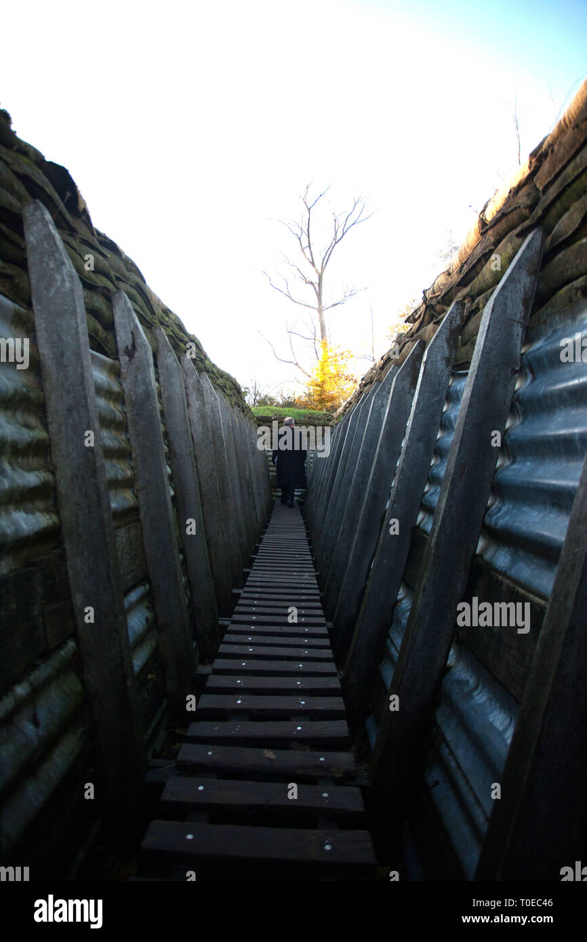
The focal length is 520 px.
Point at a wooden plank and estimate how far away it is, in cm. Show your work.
Pixel: (84, 521)
Edge pixels: (36, 200), (131, 832)
Apparent size = √((131 - 36)² + (832 - 200)²) = 639 px
Real size ≈ 209.6 cm
Distance = focal length · real size / apparent size = 520 · 209.6 / 639 = 170.6 cm
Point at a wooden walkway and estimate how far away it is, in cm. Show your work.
Pixel: (268, 743)
Edge pixels: (251, 878), (296, 507)
Apparent size = √((296 - 251)² + (878 - 507)²) = 374 px
Real size ≈ 149.1 cm
Distance = focal length · real size / apparent size = 520 · 149.1 / 374 = 207.3 cm
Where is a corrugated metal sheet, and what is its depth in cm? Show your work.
Pixel: (468, 751)
Edge pixels: (466, 876), (473, 656)
Apparent size = √((473 - 466)² + (876 - 656)²) = 220 px
Real size ≈ 63.9 cm
Distance = focal length · real size / apparent size = 520 · 63.9 / 220 = 151.0 cm
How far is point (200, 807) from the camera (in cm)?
184.8
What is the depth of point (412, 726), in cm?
177.4
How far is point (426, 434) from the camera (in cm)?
227.6
